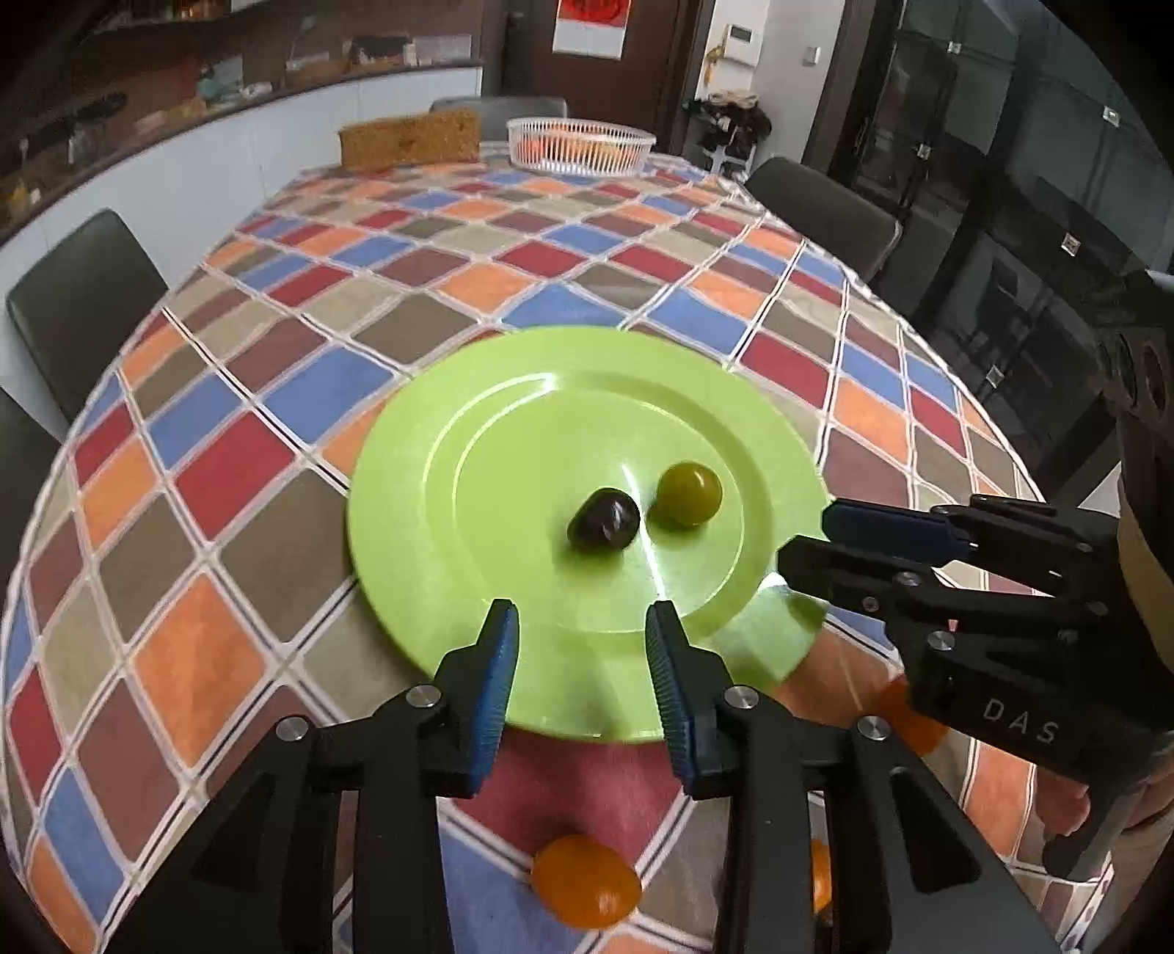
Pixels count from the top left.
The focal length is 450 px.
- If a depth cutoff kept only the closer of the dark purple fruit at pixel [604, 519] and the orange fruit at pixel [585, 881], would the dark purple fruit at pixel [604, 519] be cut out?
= yes
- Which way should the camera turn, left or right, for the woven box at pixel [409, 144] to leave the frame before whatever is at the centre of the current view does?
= right
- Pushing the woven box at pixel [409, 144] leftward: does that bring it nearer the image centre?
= no
